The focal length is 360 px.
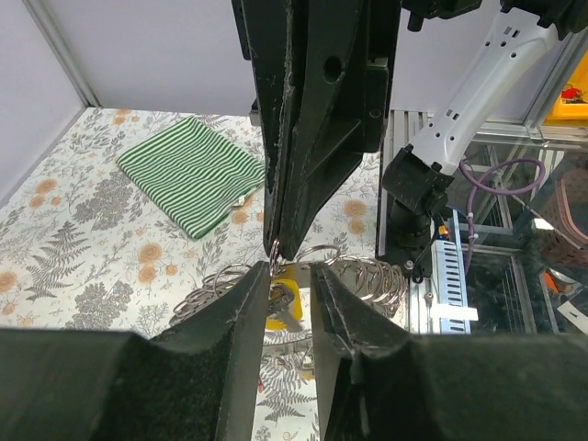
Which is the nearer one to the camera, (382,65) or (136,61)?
(382,65)

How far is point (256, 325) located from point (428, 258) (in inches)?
19.61

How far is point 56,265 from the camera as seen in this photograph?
589 millimetres

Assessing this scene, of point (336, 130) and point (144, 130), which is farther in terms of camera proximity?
point (144, 130)

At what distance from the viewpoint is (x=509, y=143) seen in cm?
73.0

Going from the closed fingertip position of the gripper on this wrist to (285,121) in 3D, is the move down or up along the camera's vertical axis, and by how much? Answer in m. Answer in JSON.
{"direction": "up", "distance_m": 0.061}

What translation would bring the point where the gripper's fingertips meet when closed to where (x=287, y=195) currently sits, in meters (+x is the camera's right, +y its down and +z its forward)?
(0.000, -0.031, 0.001)

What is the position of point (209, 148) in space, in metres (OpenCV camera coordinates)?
(-0.175, -0.157, 0.726)

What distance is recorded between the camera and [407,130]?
2.464ft

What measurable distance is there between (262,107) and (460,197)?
1.872ft

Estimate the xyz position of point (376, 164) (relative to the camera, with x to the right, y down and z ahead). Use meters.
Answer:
(0.156, -0.117, 0.693)

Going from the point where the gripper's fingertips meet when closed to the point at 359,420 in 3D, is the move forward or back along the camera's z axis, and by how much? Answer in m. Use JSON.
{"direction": "back", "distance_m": 0.091}

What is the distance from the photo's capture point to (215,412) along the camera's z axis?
0.204ft

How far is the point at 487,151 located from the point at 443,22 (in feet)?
0.86

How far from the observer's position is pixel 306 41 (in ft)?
0.47

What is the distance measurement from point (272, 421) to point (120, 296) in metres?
0.30

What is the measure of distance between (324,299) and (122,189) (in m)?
0.69

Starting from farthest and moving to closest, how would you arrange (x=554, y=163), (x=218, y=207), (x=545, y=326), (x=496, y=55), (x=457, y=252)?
1. (x=554, y=163)
2. (x=218, y=207)
3. (x=457, y=252)
4. (x=545, y=326)
5. (x=496, y=55)

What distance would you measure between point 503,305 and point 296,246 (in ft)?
1.54

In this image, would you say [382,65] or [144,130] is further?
[144,130]

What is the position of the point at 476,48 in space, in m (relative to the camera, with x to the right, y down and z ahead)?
(0.341, -0.335, 0.668)

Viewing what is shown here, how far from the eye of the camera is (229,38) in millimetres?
727

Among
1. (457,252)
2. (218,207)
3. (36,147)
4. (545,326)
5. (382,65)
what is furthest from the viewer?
(36,147)

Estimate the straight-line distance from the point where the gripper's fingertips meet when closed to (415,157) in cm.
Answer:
38.5

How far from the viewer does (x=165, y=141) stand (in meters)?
0.74

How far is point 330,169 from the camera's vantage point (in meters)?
0.19

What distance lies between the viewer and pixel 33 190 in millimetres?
699
